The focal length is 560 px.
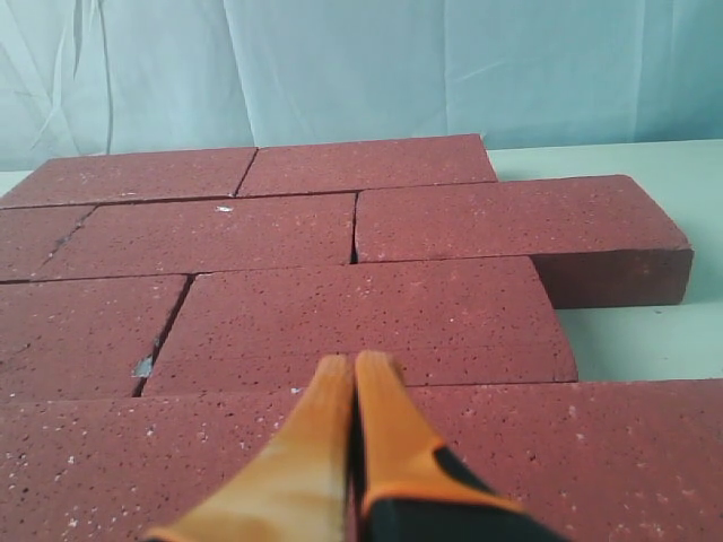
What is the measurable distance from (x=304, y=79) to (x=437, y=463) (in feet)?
2.126

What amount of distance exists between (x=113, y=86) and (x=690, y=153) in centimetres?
69.1

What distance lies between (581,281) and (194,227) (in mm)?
308

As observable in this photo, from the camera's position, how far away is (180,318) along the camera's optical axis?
361mm

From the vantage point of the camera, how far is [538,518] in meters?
0.233

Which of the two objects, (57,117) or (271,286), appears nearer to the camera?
(271,286)

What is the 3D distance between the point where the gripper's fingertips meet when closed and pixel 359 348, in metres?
0.207

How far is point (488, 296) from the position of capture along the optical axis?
358 millimetres

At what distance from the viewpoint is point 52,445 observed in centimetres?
28.2

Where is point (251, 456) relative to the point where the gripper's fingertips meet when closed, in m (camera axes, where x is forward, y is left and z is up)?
(0.146, 0.051, -0.068)

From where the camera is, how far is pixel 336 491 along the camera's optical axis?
69 mm

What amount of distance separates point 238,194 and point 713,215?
1.432 feet

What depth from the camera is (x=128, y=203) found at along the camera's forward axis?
1.706ft

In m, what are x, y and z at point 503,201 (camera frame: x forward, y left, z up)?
(0.463, -0.119, 0.038)

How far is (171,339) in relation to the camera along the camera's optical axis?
0.345 m

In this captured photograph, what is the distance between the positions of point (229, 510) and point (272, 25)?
655mm

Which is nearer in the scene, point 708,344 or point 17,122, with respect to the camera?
point 708,344

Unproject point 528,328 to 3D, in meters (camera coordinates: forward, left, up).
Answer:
(0.329, -0.099, -0.048)

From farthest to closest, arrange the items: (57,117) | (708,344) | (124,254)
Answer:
(57,117), (124,254), (708,344)

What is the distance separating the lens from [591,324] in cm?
40.3

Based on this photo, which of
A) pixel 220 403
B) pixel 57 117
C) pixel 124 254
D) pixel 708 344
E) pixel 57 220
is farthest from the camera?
pixel 57 117

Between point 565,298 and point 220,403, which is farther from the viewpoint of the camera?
point 565,298

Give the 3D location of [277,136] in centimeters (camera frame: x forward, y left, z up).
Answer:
(71.7, 10.6, 14.3)

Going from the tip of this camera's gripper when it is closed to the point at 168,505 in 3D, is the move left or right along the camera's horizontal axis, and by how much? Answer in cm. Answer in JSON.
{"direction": "left", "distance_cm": 8.4}

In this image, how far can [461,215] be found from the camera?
0.448 metres

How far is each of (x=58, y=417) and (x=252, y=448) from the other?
11.2cm

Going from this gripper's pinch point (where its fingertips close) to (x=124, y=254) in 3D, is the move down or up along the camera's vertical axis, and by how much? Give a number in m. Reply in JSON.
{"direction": "up", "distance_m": 0.026}
